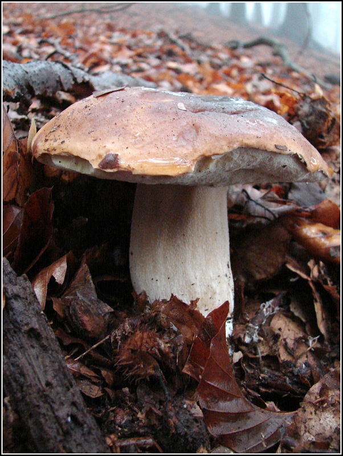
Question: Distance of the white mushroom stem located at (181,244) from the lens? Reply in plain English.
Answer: The distance from the camera to the white mushroom stem located at (181,244) is 24.7 cm.

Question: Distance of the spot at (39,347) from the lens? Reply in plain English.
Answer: The distance from the camera to the spot at (39,347) is 17.4 cm.

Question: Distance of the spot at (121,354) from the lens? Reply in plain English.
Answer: The distance from the camera to the spot at (121,354) is 20.3 cm.

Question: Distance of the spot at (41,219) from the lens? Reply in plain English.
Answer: The distance from the camera to the spot at (41,219) is 22.9 cm.

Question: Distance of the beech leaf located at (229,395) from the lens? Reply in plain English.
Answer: The distance from the camera to the beech leaf located at (229,395) is 19.8 cm.

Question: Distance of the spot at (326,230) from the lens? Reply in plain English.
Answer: The distance from the camera to the spot at (326,230) is 29.3 cm.

